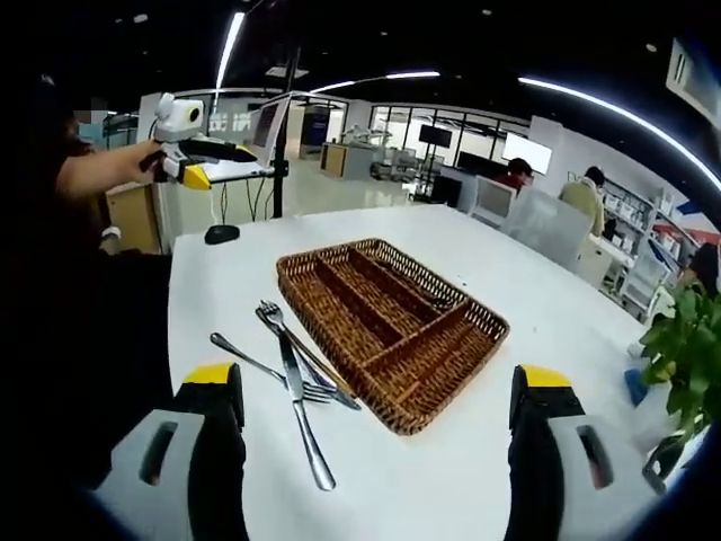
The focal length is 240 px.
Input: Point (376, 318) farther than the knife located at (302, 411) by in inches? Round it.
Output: 5 inches.
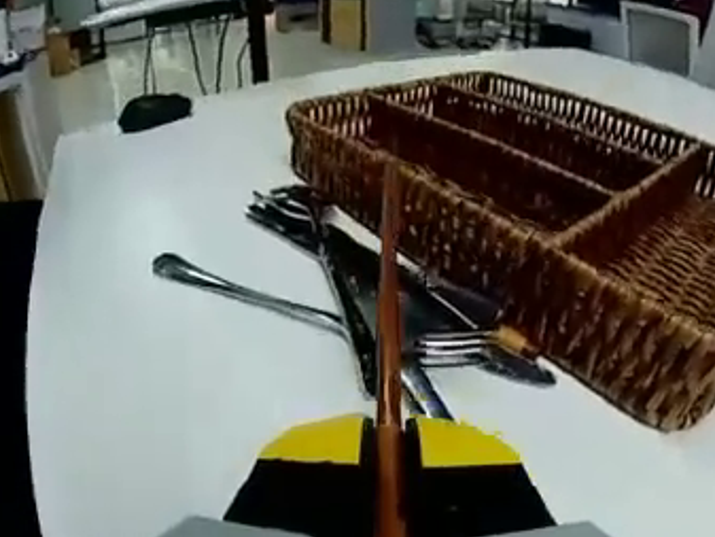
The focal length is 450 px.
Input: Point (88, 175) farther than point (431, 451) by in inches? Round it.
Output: 12 inches.
